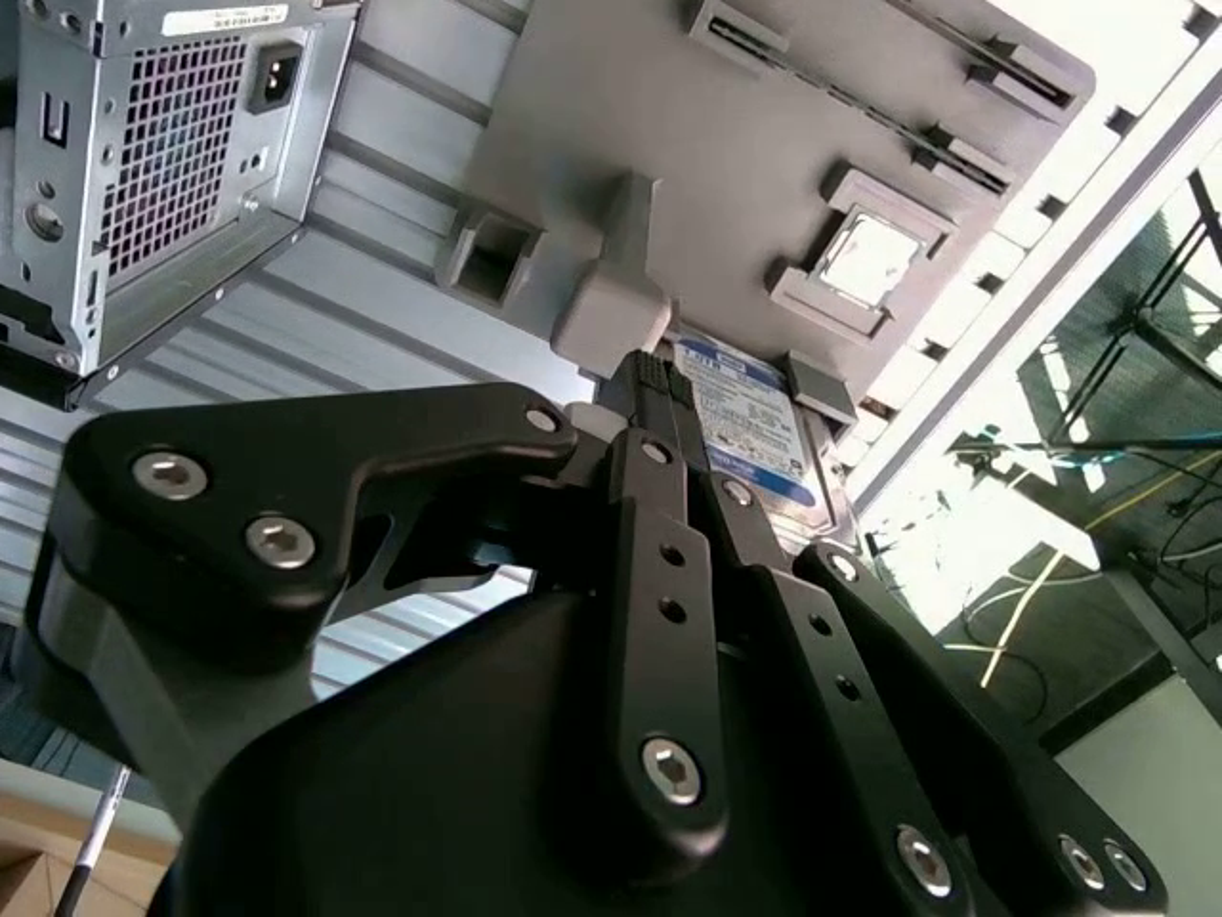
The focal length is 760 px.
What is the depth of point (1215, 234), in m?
0.988
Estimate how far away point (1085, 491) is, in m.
1.378
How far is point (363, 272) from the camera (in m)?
0.370
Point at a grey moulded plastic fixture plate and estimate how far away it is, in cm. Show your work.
Pixel: (613, 90)
Edge pixels: (493, 114), (997, 214)
Size in pixels = √((997 − 493)² + (214 − 114)²) = 514 px
True size ≈ 22.5 cm
Depth = focal length × true size / size in pixels = 760 × 22.5 / 514 = 33.3 cm
